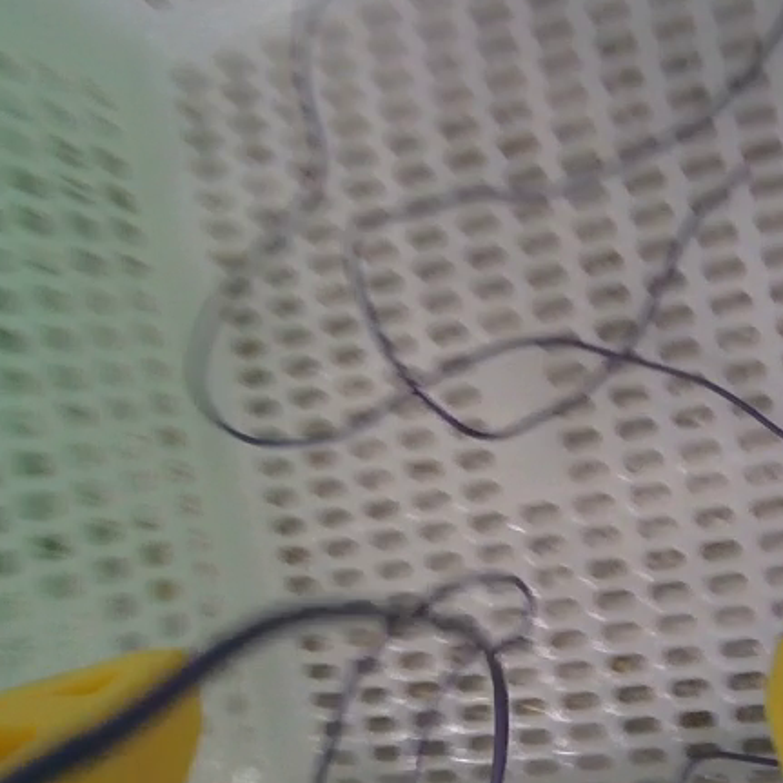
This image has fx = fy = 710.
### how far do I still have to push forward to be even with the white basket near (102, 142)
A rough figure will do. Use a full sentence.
In the pointing direction, the distance still to close between the jaws and the white basket near (102, 142) is 6in.

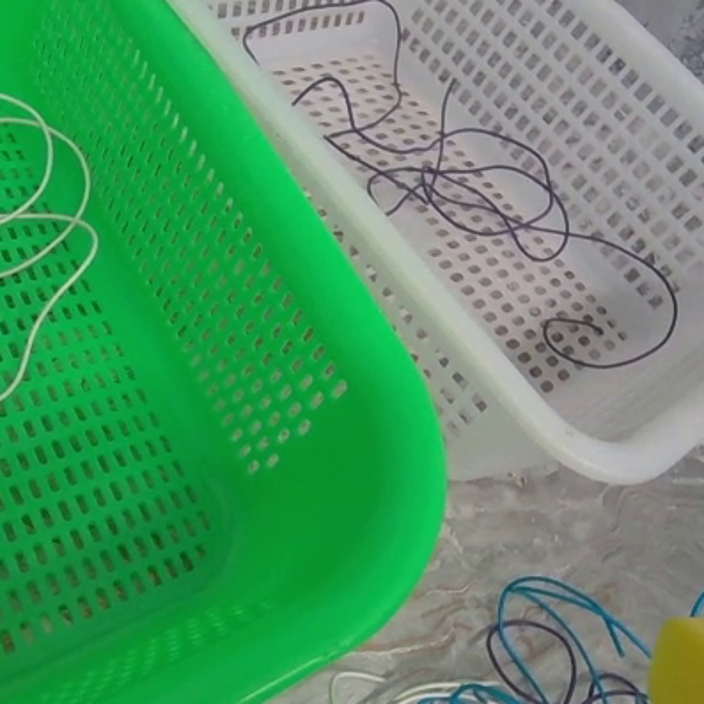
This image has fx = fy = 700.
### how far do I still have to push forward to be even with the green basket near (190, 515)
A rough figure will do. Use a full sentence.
In the pointing direction, the distance still to close between the jaws and the green basket near (190, 515) is 6in.

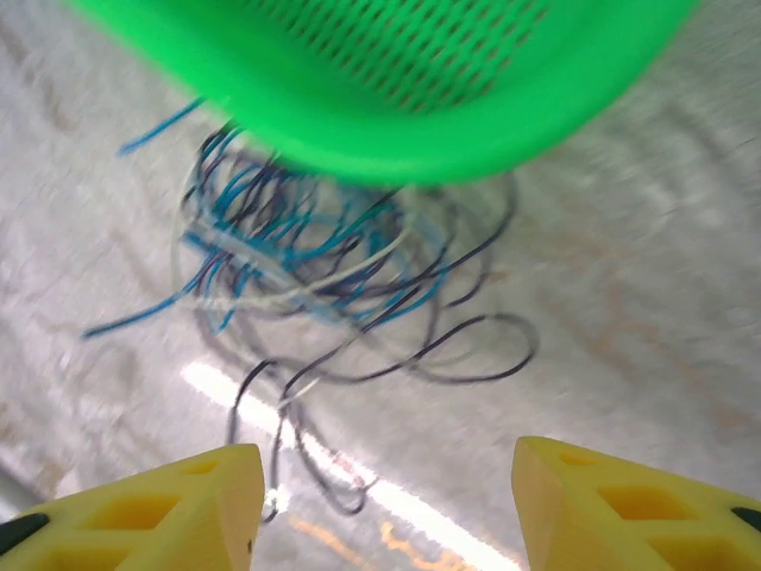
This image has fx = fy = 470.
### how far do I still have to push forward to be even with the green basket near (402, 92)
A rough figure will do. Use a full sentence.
In the pointing direction, the distance still to close between the jaws and the green basket near (402, 92) is 6in.

